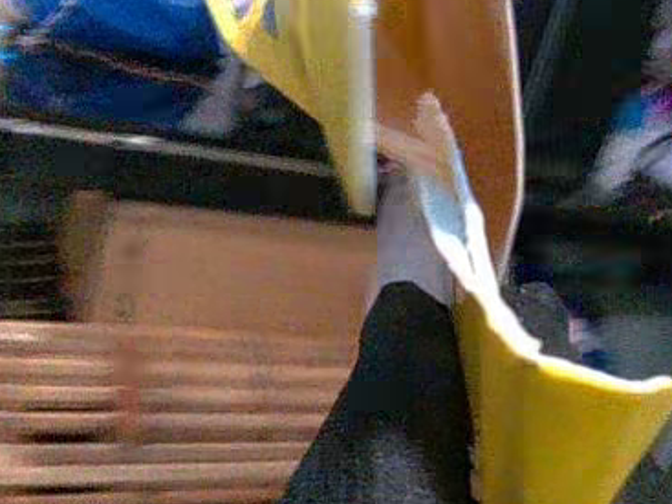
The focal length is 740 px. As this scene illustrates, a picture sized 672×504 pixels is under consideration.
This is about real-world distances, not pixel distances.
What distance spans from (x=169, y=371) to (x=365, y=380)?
2.696ft

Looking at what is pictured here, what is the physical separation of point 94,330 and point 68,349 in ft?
0.111

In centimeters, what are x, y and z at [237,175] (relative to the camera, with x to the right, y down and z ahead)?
(-11.3, -8.8, 86.5)

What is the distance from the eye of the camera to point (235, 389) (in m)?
0.855

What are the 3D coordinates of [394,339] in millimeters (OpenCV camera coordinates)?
(6, 9, 76)

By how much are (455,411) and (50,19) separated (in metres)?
1.050

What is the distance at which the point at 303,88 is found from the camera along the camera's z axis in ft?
0.302

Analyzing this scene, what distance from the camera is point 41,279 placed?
2.897 feet

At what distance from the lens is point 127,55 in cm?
104.4

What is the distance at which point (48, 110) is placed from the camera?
32.74 inches

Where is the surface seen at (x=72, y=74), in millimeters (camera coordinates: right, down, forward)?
(-349, -236, 1022)

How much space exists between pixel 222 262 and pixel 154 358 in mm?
137

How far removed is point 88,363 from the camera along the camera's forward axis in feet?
2.806

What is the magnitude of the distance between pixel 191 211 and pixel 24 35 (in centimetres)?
35.0

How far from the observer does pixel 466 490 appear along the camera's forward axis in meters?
0.063

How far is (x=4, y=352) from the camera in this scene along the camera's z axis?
863mm

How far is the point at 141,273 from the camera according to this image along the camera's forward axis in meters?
0.902
